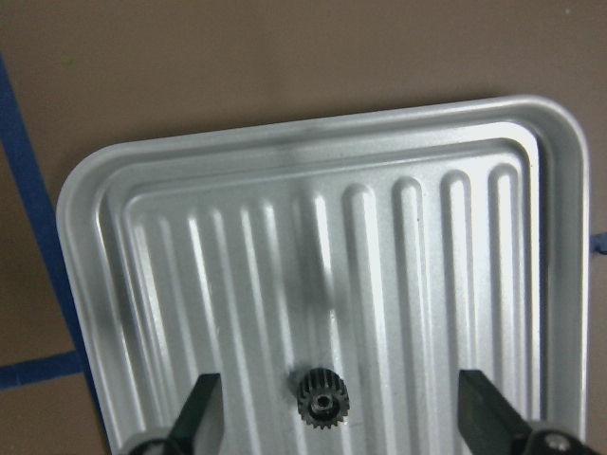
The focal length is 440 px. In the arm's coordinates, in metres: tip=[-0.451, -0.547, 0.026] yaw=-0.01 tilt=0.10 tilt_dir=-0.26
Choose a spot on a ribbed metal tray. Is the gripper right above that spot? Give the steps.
Ribbed metal tray: pixel (391, 248)
Going straight down, the gripper lands at: (326, 352)
Gap right in the image ≈ 0.028 m
Gap up in the image ≈ 0.044 m
Image right, in the arm's axes = (cos(yaw), sin(yaw)) = (cos(-0.01), sin(-0.01)) = (1.000, -0.010)
Image up, in the arm's axes = (-sin(yaw), cos(yaw)) = (0.010, 1.000)
Move = gap right * image right + gap up * image up = 0.028 * (1.000, -0.010) + 0.044 * (0.010, 1.000) = (0.028, 0.044) m
Target = tip + move = (-0.451, -0.547) + (0.028, 0.044) = (-0.423, -0.503) m
Distance to move = sqrt(0.028^2 + 0.044^2) = 0.052 m
Lined up (within 0.02 m)? 0.052 >= 0.02, so no
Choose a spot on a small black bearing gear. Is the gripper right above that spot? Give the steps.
Small black bearing gear: pixel (323, 402)
Going straight down, the gripper lands at: (326, 352)
Gap right in the image ≈ -0.003 m
Gap up in the image ≈ -0.020 m
Image right, in the arm's axes = (cos(yaw), sin(yaw)) = (cos(-0.01), sin(-0.01)) = (1.000, -0.010)
Image up, in the arm's axes = (-sin(yaw), cos(yaw)) = (0.010, 1.000)
Move = gap right * image right + gap up * image up = -0.003 * (1.000, -0.010) + (-0.020) * (0.010, 1.000) = (-0.003, -0.020) m
Target = tip + move = (-0.451, -0.547) + (-0.003, -0.020) = (-0.454, -0.567) m
Distance to move = sqrt((-0.003)^2 + (-0.020)^2) = 0.02022 m
Lined up (within 0.02 m)? 0.02022 >= 0.02, so no
